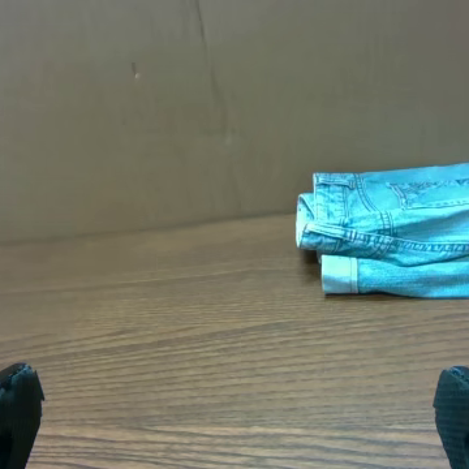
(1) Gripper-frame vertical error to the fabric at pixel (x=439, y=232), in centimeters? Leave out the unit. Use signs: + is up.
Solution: -10.6
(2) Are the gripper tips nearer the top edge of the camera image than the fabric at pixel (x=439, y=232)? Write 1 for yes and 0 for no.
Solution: 0
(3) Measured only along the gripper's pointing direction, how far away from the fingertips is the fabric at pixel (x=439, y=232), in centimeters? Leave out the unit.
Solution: 31.9
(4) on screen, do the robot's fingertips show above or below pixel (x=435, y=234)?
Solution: below
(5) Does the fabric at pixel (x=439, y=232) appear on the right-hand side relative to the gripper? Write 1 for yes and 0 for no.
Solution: 1
